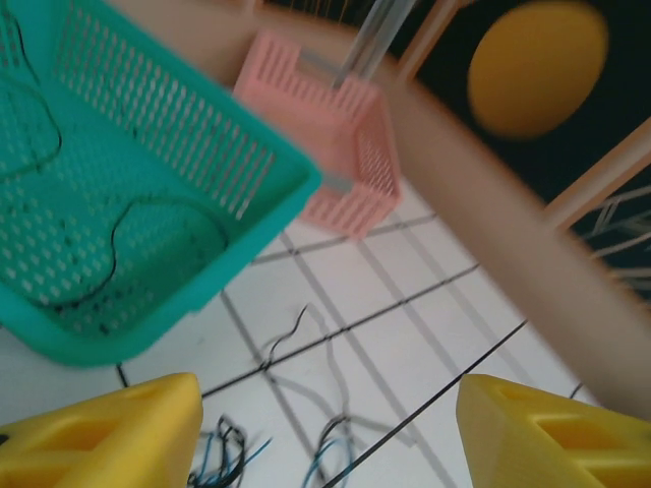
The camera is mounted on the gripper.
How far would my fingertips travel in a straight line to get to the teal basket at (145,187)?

about 35.7 cm

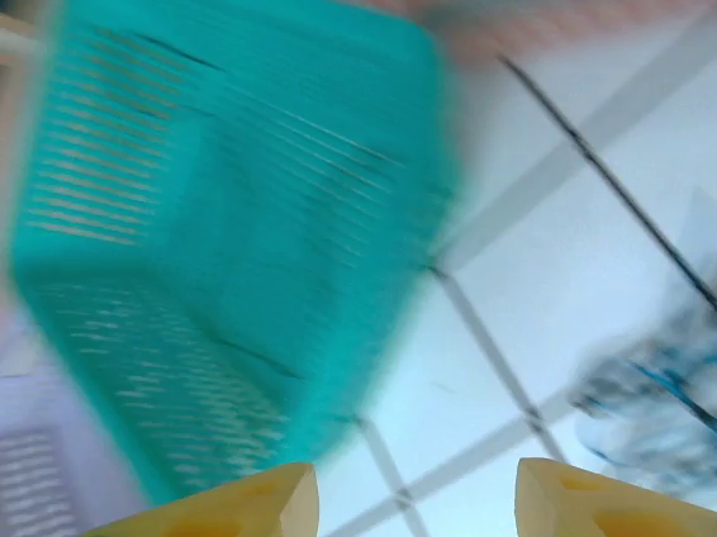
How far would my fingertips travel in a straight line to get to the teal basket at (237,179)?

about 36.4 cm

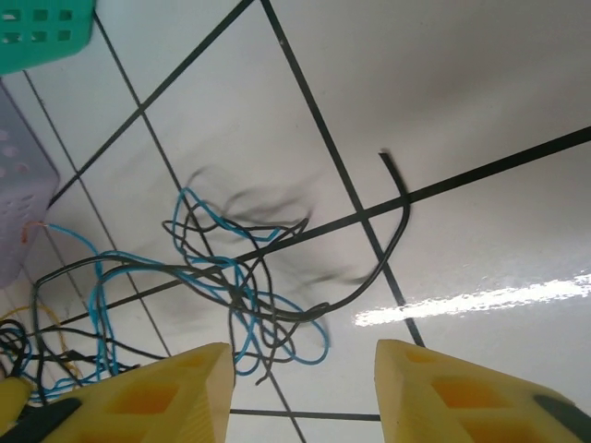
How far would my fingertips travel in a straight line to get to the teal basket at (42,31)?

about 20.0 cm

